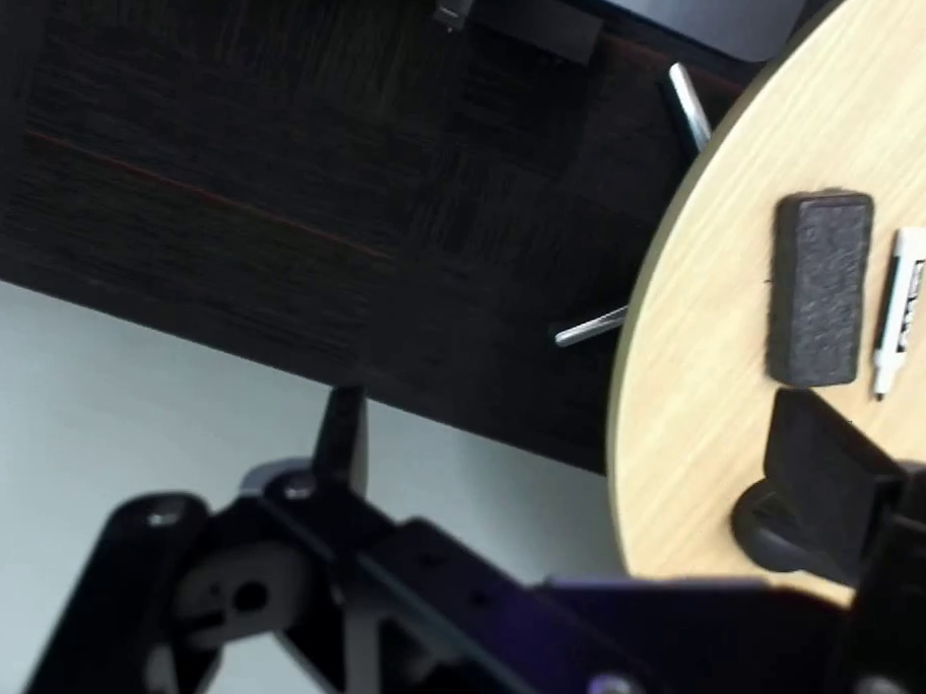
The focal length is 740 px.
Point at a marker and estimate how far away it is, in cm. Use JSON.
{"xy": [903, 307], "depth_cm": 48.5}
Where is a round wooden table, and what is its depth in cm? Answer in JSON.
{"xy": [683, 420], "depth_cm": 52.1}
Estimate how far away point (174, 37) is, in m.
1.126
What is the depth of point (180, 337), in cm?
124.7
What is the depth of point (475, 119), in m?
1.168
